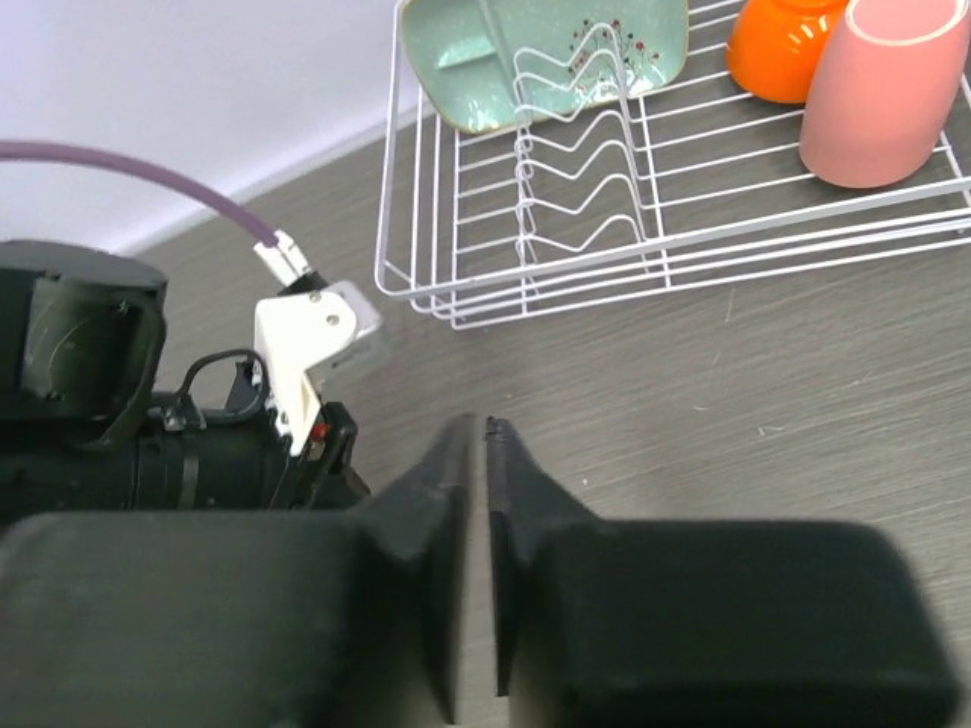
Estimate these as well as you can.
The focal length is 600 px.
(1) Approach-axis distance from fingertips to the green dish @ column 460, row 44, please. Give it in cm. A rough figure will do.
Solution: About 43 centimeters.
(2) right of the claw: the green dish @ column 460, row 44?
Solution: No.
